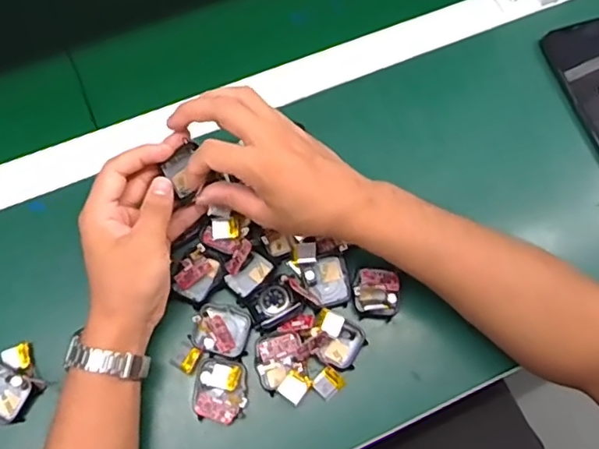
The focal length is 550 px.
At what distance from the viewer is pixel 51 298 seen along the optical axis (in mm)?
533

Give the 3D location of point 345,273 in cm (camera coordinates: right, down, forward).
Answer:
(3.8, 4.1, 45.8)

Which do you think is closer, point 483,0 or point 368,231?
point 368,231

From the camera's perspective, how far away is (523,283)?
39.3 cm

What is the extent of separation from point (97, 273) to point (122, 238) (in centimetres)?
2.9

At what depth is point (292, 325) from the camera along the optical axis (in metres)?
0.438

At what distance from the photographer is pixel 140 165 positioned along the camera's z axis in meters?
0.396

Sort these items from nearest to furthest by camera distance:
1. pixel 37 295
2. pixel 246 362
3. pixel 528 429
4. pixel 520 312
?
pixel 520 312 < pixel 246 362 < pixel 37 295 < pixel 528 429

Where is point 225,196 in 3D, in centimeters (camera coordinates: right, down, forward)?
(-5.5, -2.1, 41.1)

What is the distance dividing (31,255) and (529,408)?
1.959ft

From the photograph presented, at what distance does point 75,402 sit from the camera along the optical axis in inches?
14.45

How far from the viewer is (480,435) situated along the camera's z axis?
653 millimetres

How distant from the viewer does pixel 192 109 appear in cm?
40.0

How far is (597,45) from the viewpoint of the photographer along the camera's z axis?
540 mm

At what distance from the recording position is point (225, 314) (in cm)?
44.9

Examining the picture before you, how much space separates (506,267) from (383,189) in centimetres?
10.4

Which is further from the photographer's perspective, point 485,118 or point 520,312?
point 485,118

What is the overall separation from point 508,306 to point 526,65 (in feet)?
0.907

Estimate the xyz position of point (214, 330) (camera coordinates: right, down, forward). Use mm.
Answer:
(-67, 83, 435)

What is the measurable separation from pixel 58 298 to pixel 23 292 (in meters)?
0.032

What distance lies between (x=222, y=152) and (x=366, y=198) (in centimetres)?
10.8

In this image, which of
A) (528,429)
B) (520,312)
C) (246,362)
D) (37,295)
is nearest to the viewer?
(520,312)

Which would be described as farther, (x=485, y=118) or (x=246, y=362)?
(x=485, y=118)
